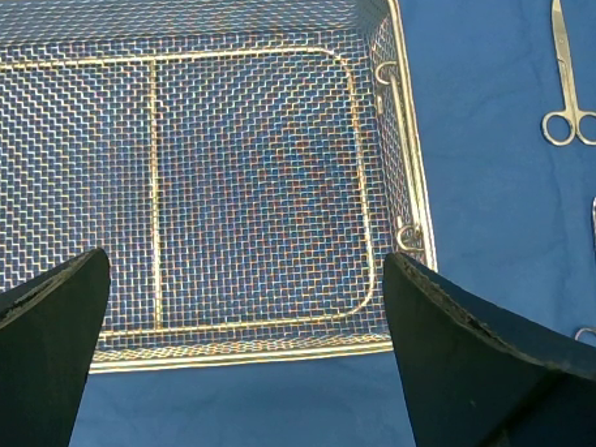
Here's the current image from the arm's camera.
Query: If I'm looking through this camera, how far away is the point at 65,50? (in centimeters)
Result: 38.2cm or so.
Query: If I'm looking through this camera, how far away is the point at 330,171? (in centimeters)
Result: 38.7cm or so.
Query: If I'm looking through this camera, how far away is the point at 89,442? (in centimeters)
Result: 34.2cm or so.
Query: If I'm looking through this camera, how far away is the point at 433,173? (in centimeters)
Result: 39.5cm or so.
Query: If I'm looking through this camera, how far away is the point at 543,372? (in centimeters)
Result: 6.8cm or so.
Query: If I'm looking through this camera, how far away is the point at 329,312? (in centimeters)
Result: 36.9cm or so.
